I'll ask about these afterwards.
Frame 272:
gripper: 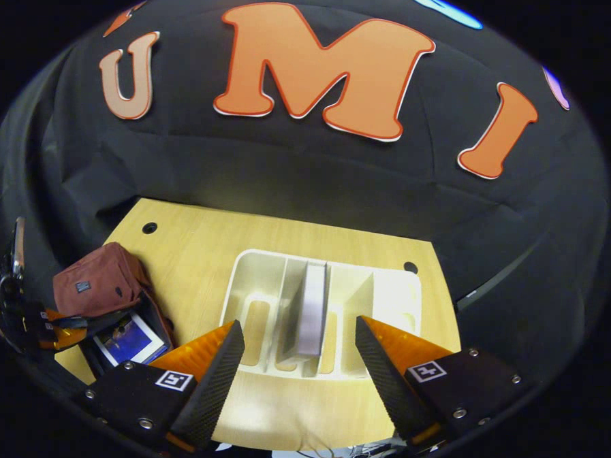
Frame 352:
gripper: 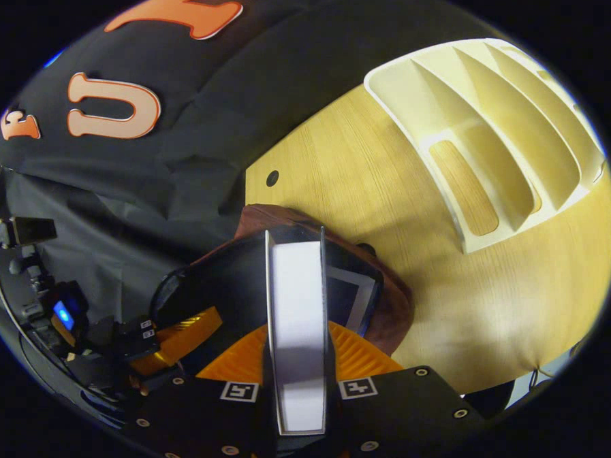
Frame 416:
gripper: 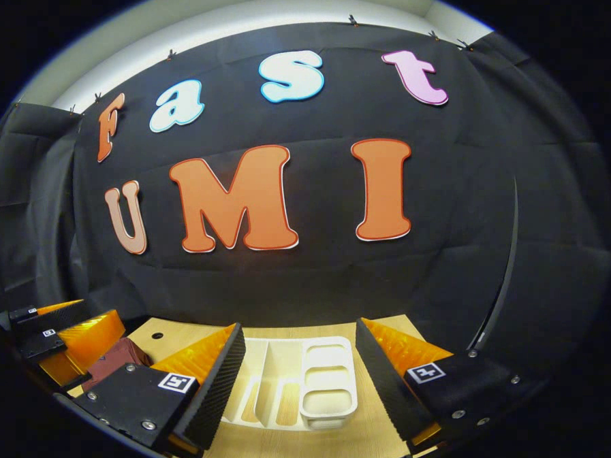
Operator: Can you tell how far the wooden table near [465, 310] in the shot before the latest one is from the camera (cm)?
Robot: 24.9 cm.
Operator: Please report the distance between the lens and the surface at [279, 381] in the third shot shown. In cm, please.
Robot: 47.0 cm.
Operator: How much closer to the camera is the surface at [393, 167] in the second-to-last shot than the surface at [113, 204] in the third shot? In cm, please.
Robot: 24.7 cm.
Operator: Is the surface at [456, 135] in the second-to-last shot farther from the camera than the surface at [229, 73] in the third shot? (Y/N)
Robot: N.
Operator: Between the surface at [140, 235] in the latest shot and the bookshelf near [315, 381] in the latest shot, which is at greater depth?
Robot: The surface at [140, 235] in the latest shot.
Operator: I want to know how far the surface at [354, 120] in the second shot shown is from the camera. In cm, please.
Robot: 45.7 cm.
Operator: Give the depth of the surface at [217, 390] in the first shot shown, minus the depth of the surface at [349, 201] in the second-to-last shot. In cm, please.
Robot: -36.2 cm.
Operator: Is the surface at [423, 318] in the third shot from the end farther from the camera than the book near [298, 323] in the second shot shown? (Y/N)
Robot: Y.
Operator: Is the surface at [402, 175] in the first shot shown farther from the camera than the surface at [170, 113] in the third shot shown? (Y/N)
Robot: N.
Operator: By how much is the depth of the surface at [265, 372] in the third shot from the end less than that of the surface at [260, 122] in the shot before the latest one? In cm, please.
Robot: 14.9 cm.
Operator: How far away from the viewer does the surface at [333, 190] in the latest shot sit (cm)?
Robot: 56.2 cm.
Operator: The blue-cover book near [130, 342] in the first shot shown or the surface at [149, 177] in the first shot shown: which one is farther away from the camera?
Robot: The surface at [149, 177] in the first shot shown.
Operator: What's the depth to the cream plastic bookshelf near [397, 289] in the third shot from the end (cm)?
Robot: 36.7 cm.
